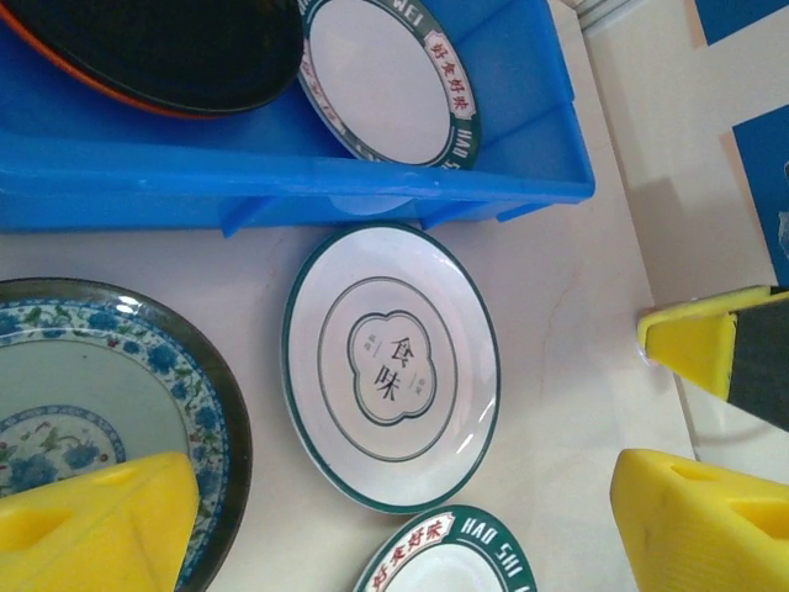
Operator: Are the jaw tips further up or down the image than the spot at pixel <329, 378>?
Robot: down
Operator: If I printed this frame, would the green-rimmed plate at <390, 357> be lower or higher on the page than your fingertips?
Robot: higher
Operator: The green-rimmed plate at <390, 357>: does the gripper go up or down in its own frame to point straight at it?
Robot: down
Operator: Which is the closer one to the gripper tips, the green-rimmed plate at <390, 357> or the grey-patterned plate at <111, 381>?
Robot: the grey-patterned plate
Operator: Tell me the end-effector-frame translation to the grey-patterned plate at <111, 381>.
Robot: left by 0.124 m; down by 0.051 m; forward by 0.100 m
